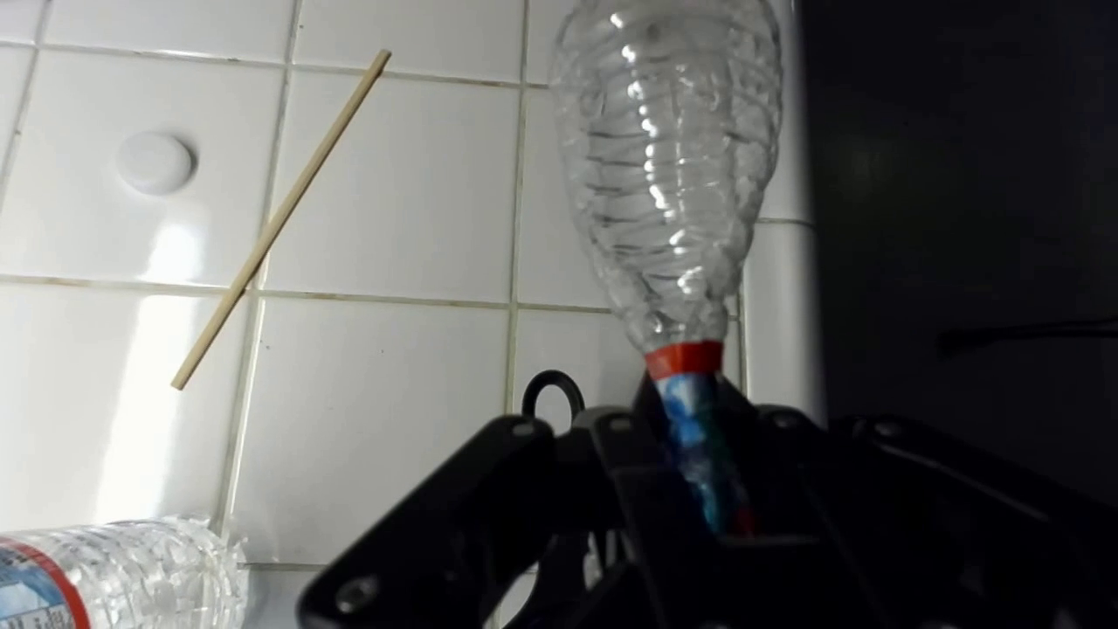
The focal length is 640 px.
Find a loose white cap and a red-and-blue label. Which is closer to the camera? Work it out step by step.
Loose white cap: at (155, 163), depth ≈ 29.4 cm
Red-and-blue label: at (690, 402), depth ≈ 13.3 cm
Compare the depths: 13.3 < 29.4
Closer: red-and-blue label
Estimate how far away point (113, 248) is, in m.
0.286
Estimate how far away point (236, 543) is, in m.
0.259
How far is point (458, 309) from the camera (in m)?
0.290
